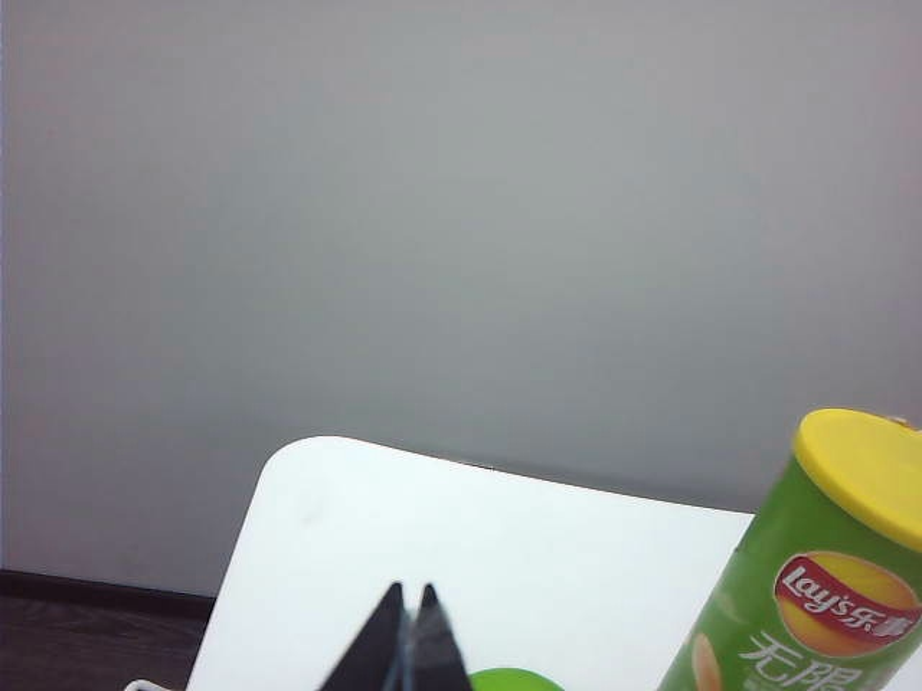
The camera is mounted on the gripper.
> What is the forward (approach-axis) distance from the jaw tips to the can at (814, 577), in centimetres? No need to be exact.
9 centimetres from the fingertips.
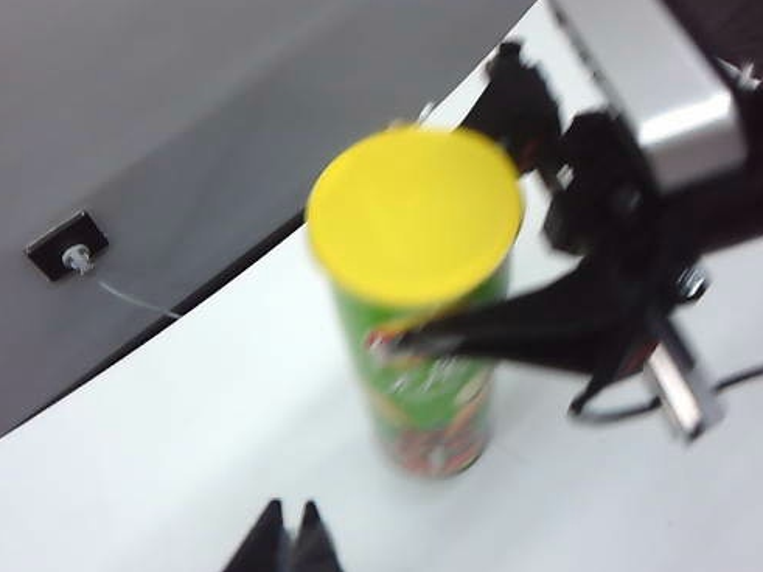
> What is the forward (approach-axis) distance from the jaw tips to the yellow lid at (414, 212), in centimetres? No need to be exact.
15 centimetres from the fingertips.
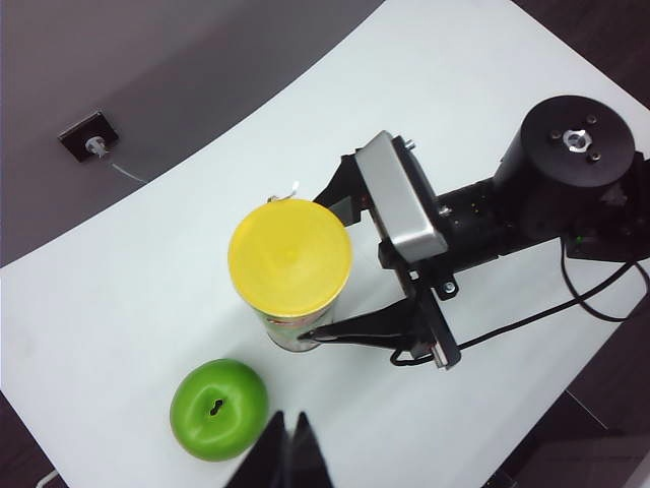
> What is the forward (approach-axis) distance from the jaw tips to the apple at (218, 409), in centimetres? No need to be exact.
20 centimetres from the fingertips.
